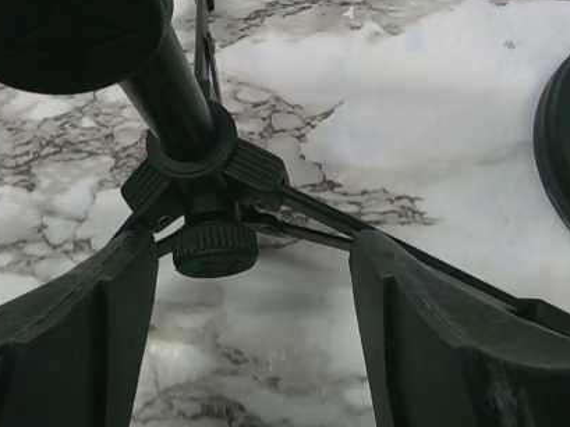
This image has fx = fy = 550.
**Question:** Compare the depth of the leg hub at column 209, row 185 and the surface at column 566, row 227; which is closer to the camera?
**Answer:** The leg hub at column 209, row 185.

**Question:** Give me the depth of the surface at column 126, row 252.
**Answer:** Roughly 125 millimeters.

**Question:** Is the distance from the camera to the surface at column 108, row 64 smaller than the distance from the camera to the surface at column 457, row 28? (yes/no)
**Answer:** Yes.

